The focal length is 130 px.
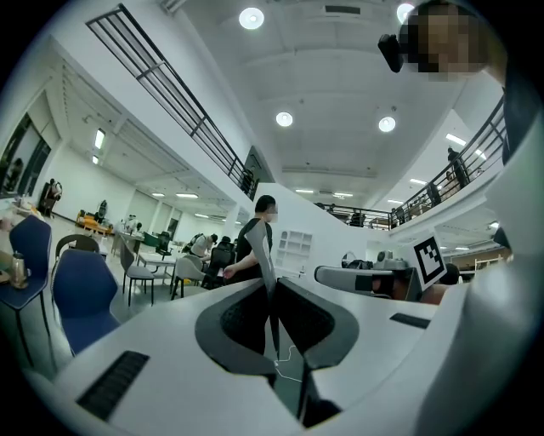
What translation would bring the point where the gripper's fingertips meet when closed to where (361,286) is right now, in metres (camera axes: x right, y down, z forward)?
(0.104, 0.035, 0.023)

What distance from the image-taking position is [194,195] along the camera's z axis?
408.1cm

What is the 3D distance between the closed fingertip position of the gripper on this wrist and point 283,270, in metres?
3.864

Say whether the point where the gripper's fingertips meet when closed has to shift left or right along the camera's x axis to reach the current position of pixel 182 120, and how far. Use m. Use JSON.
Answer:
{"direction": "left", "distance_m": 1.903}

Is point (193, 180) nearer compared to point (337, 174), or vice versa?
point (193, 180)

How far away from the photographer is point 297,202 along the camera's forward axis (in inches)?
178.51

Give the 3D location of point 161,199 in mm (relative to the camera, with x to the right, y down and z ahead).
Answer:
(-5919, -905, 5599)

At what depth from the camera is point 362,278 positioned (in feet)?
0.446

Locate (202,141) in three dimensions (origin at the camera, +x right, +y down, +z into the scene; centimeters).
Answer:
(-166.7, -177.5, 258.7)

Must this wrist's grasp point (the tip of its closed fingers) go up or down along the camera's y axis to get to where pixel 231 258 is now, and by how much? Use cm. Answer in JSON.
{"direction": "down", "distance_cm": 81.3}

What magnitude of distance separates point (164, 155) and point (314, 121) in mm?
5089

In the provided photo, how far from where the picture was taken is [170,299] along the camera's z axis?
1624 mm

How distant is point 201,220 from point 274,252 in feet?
18.401

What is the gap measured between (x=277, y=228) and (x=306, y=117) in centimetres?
434.0

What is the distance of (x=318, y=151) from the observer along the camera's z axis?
555.8 cm

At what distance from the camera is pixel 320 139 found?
16.064ft

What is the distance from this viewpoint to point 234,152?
12.404ft

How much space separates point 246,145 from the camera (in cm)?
460.8

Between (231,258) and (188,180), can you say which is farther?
(188,180)

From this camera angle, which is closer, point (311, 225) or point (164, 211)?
point (311, 225)

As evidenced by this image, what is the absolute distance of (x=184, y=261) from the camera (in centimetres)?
158.0

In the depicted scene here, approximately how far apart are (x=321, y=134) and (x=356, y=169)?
2.743 meters

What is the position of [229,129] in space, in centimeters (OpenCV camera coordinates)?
(-139.5, -275.2, 352.6)

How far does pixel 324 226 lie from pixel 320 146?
3.756 m

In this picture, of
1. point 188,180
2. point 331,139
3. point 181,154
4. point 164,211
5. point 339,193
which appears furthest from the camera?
point 339,193

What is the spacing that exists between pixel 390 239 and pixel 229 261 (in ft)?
21.069

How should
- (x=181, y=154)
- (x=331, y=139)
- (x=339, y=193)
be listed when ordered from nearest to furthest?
1. (x=181, y=154)
2. (x=331, y=139)
3. (x=339, y=193)
